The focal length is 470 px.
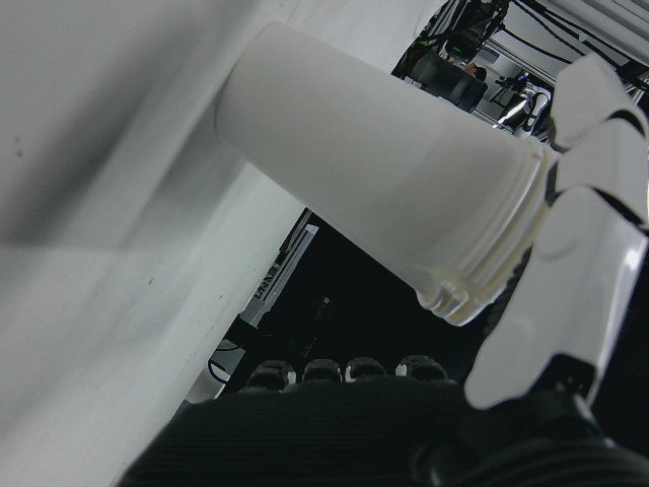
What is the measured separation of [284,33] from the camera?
172mm

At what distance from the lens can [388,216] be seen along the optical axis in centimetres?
16.2

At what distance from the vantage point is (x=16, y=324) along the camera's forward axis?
0.436 feet

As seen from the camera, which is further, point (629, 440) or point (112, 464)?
point (112, 464)

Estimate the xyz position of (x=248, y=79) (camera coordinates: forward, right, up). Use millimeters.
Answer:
(167, -27, 59)

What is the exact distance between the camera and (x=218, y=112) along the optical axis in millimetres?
175

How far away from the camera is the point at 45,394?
0.180 m

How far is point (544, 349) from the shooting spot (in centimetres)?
7.4

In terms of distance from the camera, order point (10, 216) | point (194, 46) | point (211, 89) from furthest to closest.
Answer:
point (211, 89) > point (194, 46) > point (10, 216)

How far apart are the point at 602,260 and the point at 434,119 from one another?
0.098m

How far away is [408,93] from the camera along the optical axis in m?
0.167

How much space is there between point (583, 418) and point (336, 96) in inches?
4.97

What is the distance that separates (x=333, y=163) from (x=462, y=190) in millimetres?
45

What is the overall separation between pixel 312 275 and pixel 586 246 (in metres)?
0.678

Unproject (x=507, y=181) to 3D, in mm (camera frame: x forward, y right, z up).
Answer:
(153, 59, 21)

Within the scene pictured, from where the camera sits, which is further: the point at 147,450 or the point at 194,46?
the point at 194,46

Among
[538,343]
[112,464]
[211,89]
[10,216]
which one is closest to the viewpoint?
[538,343]

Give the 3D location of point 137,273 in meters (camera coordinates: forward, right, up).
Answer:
(0.195, -0.078, -0.011)

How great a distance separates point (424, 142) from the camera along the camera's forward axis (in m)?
0.157

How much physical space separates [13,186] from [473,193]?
12.7 cm

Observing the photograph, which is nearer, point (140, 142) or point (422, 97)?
point (140, 142)

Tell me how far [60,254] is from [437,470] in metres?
0.115

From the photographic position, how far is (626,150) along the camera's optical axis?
83 mm
